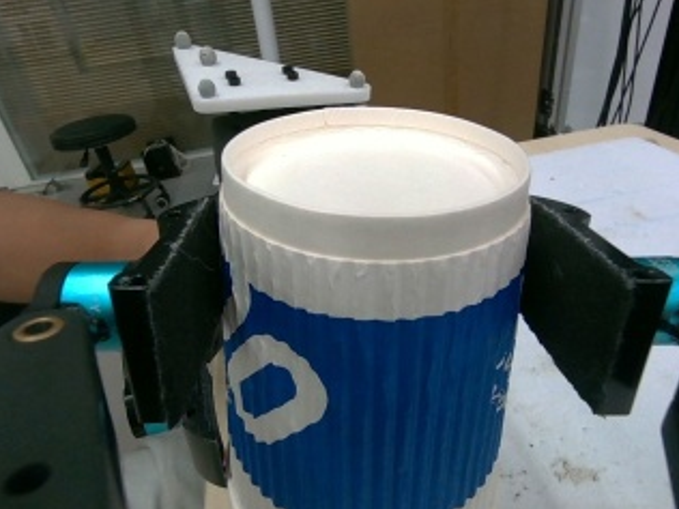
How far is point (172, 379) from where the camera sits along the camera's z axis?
83 millimetres

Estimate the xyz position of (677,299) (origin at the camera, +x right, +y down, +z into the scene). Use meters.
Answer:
(0.057, 0.008, 0.079)

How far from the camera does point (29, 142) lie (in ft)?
7.51

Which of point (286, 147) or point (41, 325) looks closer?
point (41, 325)

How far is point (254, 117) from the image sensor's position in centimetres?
17.0

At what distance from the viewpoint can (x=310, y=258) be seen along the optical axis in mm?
74

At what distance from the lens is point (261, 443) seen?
97 millimetres

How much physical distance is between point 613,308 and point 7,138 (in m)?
2.81

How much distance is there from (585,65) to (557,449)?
6.296 ft

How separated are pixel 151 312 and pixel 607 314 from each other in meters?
0.07

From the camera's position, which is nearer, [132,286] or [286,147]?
[132,286]

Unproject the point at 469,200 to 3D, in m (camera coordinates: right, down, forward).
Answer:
(0.022, -0.009, 0.081)

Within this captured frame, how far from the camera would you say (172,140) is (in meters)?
2.42

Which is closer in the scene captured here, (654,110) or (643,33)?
(643,33)

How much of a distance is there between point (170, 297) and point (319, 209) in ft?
0.10

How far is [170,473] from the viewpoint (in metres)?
0.36

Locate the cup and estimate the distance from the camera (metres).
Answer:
(374, 181), 0.086 metres

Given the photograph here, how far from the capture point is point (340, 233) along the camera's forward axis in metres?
0.07
